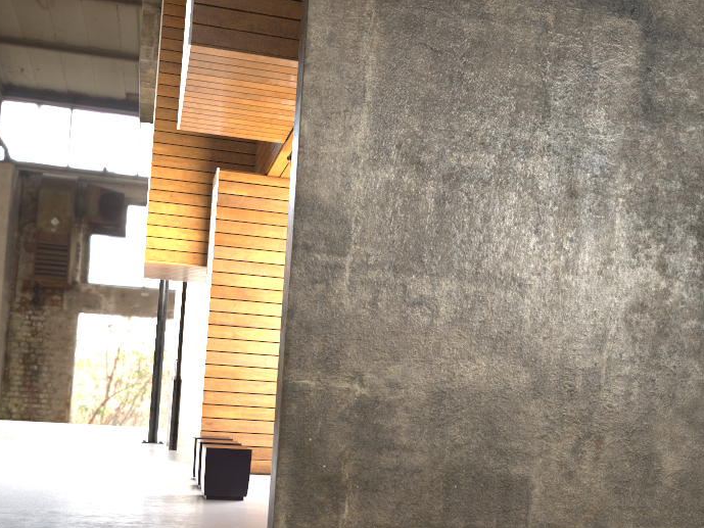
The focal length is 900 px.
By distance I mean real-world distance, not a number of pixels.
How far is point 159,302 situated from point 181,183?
3.86m

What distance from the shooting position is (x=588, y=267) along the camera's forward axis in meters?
3.39

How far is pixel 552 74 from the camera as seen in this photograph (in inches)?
136

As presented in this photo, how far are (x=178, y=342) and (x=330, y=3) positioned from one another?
9.57 m

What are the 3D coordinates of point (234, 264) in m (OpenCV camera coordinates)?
(-1.19, 0.01, 9.28)

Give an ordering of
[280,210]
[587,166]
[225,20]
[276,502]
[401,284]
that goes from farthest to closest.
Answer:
1. [280,210]
2. [225,20]
3. [587,166]
4. [401,284]
5. [276,502]

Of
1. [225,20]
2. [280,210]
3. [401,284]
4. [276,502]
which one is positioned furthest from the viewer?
[280,210]

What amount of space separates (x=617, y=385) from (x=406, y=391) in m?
0.83

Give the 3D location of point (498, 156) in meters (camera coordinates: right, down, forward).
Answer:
(0.54, -0.39, 3.37)

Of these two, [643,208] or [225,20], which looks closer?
[643,208]

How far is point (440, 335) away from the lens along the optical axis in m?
3.22

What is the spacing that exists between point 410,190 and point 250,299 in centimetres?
615

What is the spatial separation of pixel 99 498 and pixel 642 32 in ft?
15.6

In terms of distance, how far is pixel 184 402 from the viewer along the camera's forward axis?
1296 cm

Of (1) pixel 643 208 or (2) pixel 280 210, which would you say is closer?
(1) pixel 643 208

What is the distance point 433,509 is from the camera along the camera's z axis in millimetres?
3133

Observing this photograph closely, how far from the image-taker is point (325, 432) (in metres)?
3.09

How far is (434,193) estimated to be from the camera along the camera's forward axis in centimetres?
329

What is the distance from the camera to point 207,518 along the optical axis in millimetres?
5652

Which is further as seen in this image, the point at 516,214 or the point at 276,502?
the point at 516,214

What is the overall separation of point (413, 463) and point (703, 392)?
120 cm

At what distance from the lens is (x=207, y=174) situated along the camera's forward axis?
34.6 feet

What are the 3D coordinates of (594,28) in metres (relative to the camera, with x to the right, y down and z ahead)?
(0.92, -0.89, 3.53)
